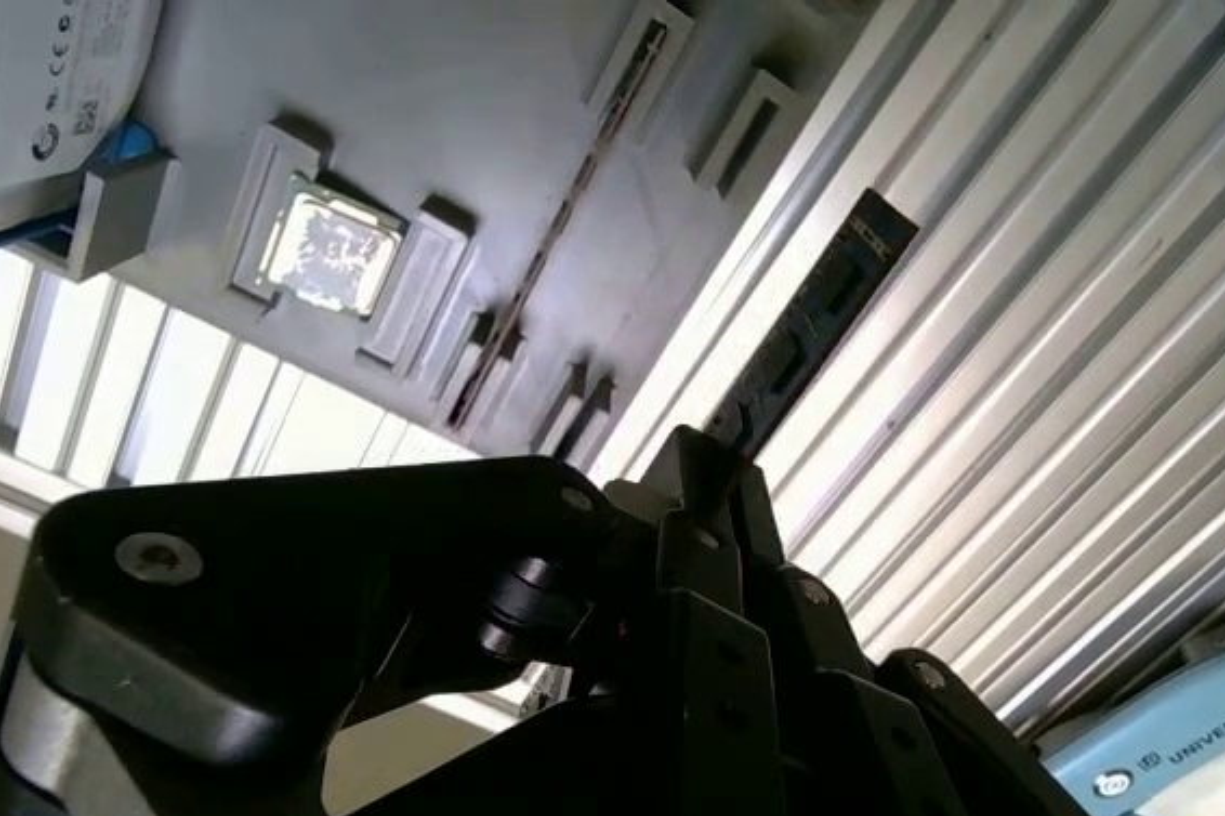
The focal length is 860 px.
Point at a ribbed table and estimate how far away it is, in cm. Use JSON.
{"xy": [1102, 349], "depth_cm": 30.2}
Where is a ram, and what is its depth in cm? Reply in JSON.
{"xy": [814, 321], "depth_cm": 14.0}
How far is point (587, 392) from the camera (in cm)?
29.4
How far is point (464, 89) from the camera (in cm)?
24.8
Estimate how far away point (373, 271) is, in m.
0.27
